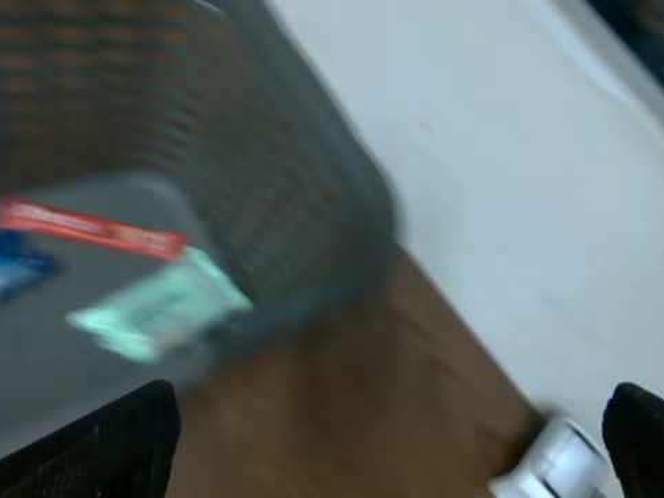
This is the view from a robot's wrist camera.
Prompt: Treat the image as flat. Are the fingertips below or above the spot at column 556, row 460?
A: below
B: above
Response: B

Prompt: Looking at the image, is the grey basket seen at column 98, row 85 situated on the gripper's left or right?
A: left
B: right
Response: A

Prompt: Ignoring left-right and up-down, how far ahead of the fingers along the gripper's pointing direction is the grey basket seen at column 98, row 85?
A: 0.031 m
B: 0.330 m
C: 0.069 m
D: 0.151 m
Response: B

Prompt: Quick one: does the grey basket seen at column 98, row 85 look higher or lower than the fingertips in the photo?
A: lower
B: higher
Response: B

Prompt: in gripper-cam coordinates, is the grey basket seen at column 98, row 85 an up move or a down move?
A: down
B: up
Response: B

